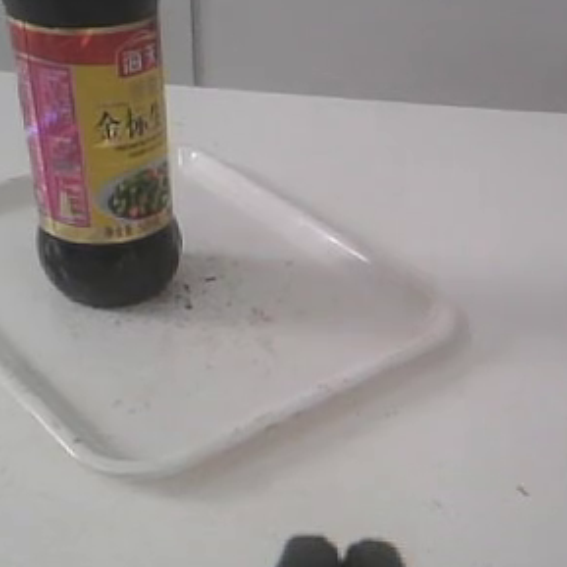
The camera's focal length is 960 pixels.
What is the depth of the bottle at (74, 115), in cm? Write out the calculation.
True size ≈ 5.7 cm
Edges: (25, 119), (164, 109)
Size in the image = √((164 − 25)² + (119 − 109)²) = 139 px
Depth = focal length × true size / size in the image = 960 × 5.7 / 139 = 39.4 cm
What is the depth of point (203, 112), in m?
0.67
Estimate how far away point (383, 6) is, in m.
1.03
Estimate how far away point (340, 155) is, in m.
0.62
